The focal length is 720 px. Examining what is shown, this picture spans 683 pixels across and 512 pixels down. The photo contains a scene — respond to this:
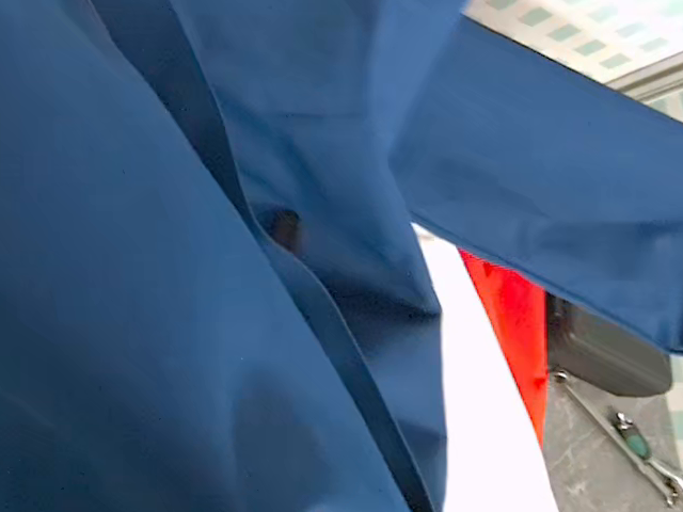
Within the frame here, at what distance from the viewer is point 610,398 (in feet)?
2.630

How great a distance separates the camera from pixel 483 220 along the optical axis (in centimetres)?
42.1

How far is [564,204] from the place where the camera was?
416mm

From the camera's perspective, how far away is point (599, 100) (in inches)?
15.47

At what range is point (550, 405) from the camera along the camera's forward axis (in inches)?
28.25

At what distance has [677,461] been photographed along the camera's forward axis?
890 millimetres

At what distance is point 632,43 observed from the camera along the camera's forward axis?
0.884 metres

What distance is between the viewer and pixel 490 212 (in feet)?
1.374
